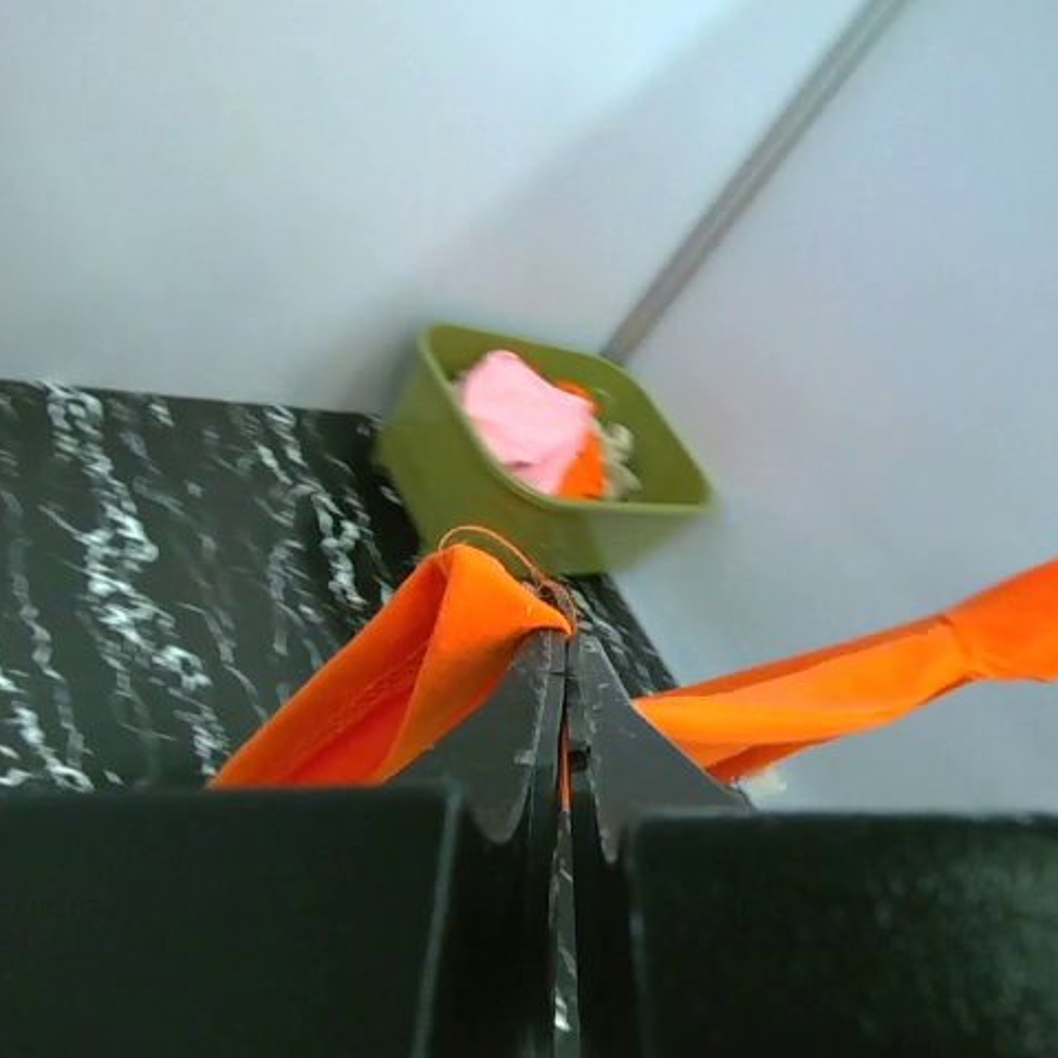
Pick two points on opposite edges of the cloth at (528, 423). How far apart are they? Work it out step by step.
True size ≈ 15.9 cm
Endpoints: (462, 383), (579, 454)
Apparent size = √((579 - 462)² + (454 - 383)²) = 137 px
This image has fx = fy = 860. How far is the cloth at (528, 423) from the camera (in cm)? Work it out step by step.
Distance = focal length · true size / apparent size = 860 · 15.9 / 137 = 99.8 cm
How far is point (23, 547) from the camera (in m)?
0.681
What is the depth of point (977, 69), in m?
0.851
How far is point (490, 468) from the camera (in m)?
0.842
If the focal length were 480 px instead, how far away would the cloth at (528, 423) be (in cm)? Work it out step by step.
Distance = focal length · true size / apparent size = 480 · 15.9 / 137 = 55.7 cm
